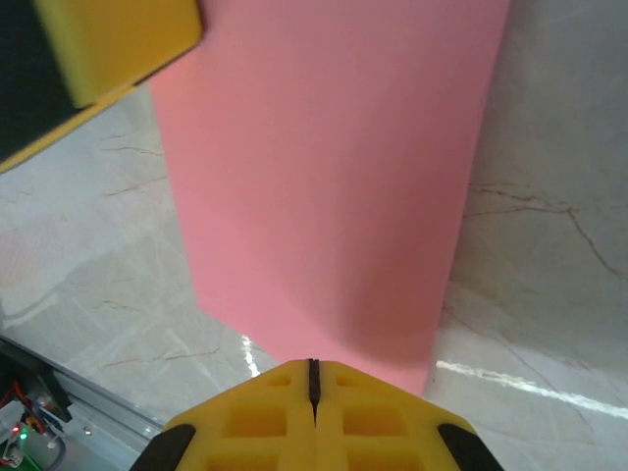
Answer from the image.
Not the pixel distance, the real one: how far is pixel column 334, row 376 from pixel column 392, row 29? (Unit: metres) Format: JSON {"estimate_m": 0.071}
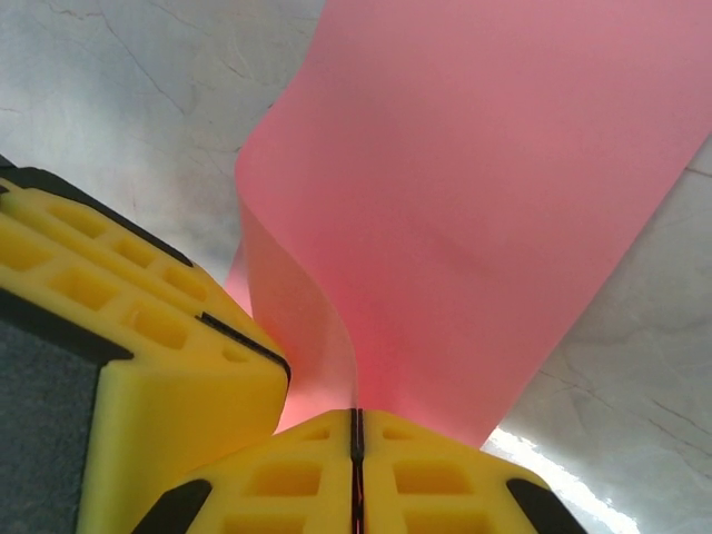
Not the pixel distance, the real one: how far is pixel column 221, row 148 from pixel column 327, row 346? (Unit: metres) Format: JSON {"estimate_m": 0.074}
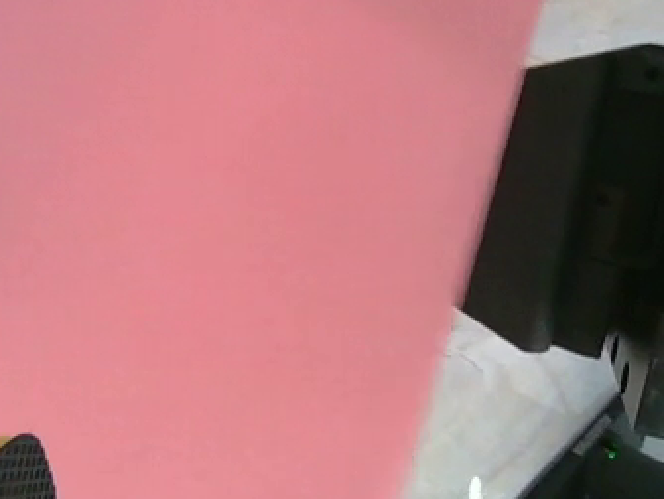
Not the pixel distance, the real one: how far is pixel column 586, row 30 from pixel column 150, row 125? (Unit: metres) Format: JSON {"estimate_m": 0.208}
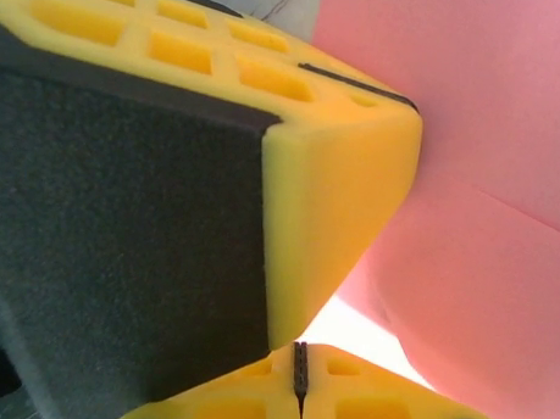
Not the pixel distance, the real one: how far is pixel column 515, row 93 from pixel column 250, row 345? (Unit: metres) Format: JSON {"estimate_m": 0.054}
